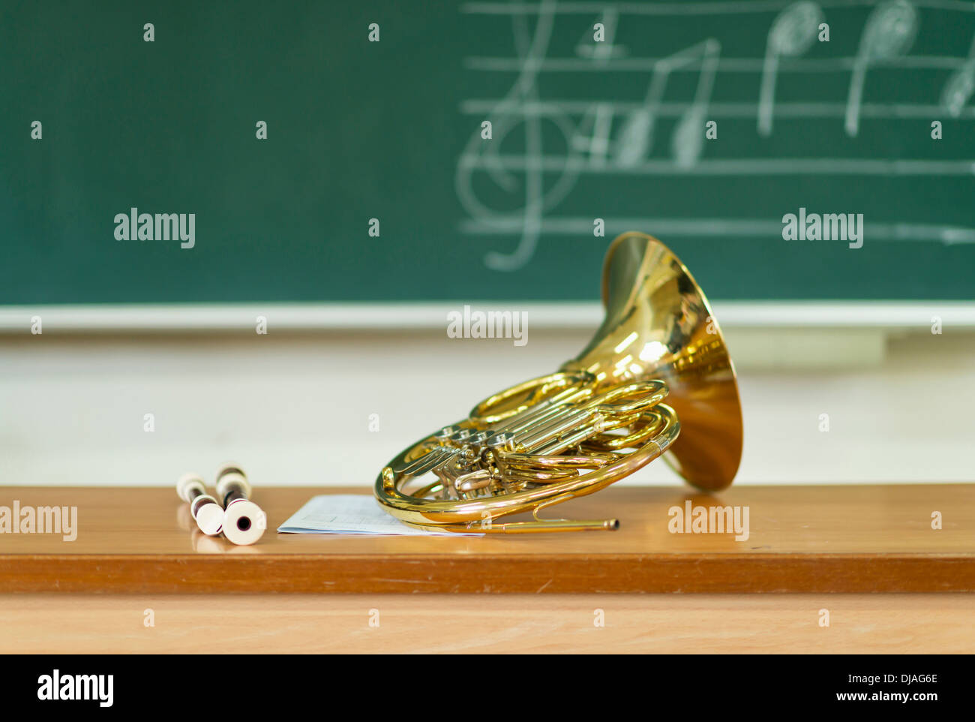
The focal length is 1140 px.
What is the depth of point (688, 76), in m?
1.82
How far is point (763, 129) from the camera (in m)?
1.83
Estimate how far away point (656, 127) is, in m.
1.82
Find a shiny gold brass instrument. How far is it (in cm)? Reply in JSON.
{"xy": [586, 413], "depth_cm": 131.7}
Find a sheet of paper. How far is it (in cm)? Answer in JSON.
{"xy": [350, 517], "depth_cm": 136.5}
